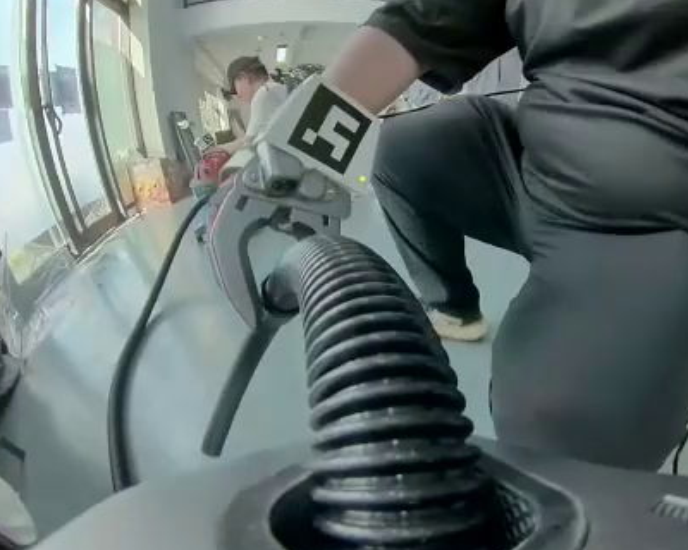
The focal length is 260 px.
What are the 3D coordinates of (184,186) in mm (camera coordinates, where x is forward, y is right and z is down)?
(3026, -1970, -1103)

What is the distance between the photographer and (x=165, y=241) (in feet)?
5.288

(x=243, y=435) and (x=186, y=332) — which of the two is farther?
(x=186, y=332)

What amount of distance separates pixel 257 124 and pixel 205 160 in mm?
330

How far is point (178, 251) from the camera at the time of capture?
1408mm

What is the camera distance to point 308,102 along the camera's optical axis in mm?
176

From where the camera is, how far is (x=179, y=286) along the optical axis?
1080mm

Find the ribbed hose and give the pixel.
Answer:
(363, 372)

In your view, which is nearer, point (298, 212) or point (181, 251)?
point (298, 212)

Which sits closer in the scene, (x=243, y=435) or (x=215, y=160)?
(x=243, y=435)

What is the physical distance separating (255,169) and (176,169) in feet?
11.460

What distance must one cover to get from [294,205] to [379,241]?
41.82 inches

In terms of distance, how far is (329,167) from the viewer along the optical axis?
0.195 metres

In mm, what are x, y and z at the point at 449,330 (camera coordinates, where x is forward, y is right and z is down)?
(647, 283, 149)

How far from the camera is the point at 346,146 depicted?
0.635ft

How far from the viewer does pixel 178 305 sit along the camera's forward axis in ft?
3.152

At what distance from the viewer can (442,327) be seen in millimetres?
649

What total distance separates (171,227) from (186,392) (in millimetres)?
1675
